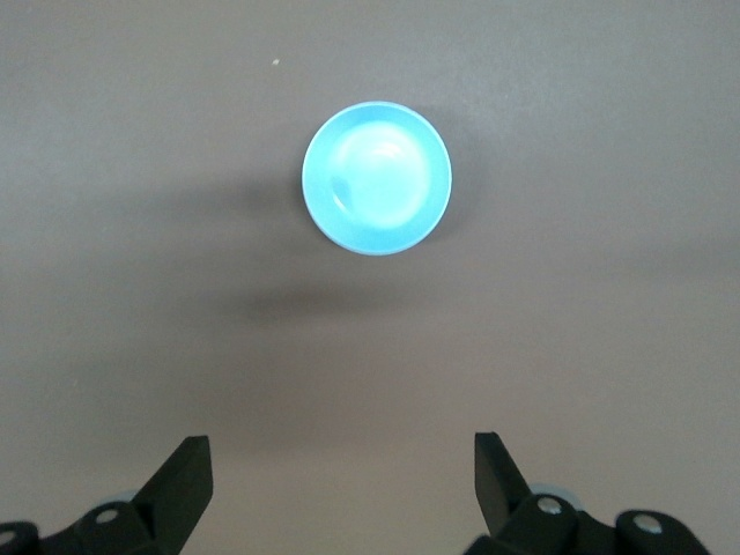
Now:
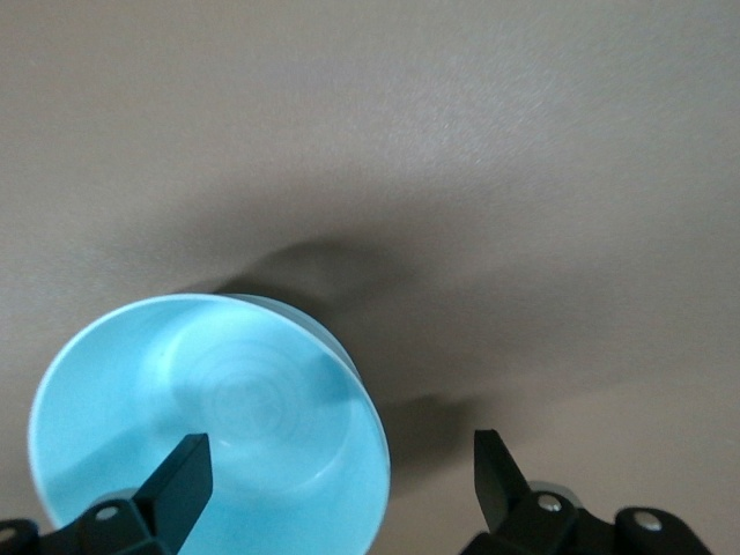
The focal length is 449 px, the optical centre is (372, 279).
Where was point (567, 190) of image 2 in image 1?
[553, 111]
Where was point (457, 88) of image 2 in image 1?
[520, 52]
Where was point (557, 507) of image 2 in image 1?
on the gripper
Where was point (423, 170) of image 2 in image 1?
[495, 85]
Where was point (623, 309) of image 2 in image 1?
[562, 172]
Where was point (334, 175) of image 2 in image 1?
[456, 76]
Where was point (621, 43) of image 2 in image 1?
[593, 52]
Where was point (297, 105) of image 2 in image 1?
[449, 39]
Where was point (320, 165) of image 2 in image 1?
[451, 70]
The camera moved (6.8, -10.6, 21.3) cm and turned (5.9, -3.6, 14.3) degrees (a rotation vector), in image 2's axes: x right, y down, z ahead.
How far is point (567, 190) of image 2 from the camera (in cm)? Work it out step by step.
Same point in image 1: (553, 111)
Lens distortion: small
Without the rotation = (553, 111) rotated by (-5.9, 3.6, -14.3) degrees = (537, 116)
Disparity in y = 116 - 190 = -74 px
Pixels from centre = 116 - 279 = -163 px
Depth = (focal length × move down - pixels from centre × move ahead) / disparity = (449 × (-10.6) - (-163) × 21.3) / (-74) = (-4759.4 - (-3471.9)) / (-74) = -1287.5 / (-74) = 17.4 cm
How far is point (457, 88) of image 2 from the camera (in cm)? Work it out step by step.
Same point in image 1: (520, 52)
Lens distortion: small
Without the rotation = (520, 52) rotated by (-5.9, 3.6, -14.3) degrees = (490, 72)
Disparity in x = 490 - 457 = 33 px
Pixels from centre = 490 - 372 = 118 px
Depth = (focal length × move right - pixels from centre × move ahead) / disparity = (449 × 6.8 - 118 × 21.3) / 33 = (3053.2 - 2513.4) / 33 = 539.8 / 33 = 16.4 cm
